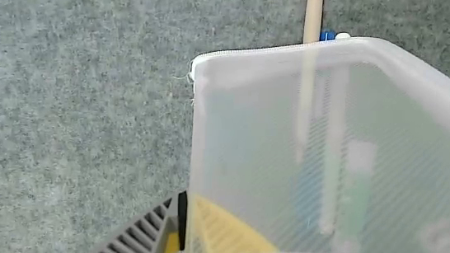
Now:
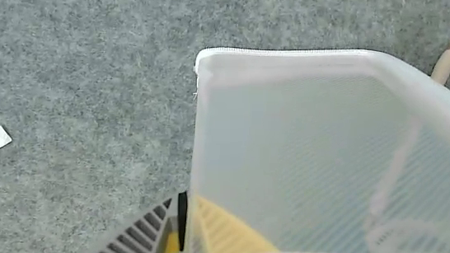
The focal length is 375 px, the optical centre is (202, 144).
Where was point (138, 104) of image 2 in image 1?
[31, 132]
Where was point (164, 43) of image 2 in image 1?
[29, 64]
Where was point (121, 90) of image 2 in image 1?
[9, 125]
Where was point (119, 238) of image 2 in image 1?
on the gripper
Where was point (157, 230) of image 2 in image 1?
on the gripper
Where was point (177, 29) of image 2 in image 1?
[36, 45]
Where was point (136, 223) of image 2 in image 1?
on the gripper
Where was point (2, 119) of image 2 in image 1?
out of view
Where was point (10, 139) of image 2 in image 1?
out of view
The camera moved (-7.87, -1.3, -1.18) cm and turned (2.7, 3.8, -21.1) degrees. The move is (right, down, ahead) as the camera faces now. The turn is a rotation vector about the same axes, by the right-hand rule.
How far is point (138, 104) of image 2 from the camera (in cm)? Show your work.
Same point in image 1: (31, 132)
Lens distortion: small
With the camera's turn undone = (31, 132) rotated by (-2.7, -3.8, 21.1) degrees = (15, 82)
Disparity in x = 15 - 138 = -123 px
Pixels from centre = 15 - 202 = -187 px
Depth = (focal length * move right - pixels from centre * move ahead) / disparity = (375 * (-7.87) - (-187) * (-1.18)) / (-123) = (-2951.25 - 220.66) / (-123) = -3171.91 / (-123) = 25.8 cm
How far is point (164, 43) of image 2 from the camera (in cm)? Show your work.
Same point in image 1: (29, 64)
Lens distortion: small
With the camera's turn undone = (29, 64) rotated by (-2.7, -3.8, 21.1) degrees = (39, 18)
Disparity in x = 39 - 164 = -125 px
Pixels from centre = 39 - 202 = -163 px
Depth = (focal length * move right - pixels from centre * move ahead) / disparity = (375 * (-7.87) - (-163) * (-1.18)) / (-125) = (-2951.25 - 192.34) / (-125) = -3143.59 / (-125) = 25.1 cm
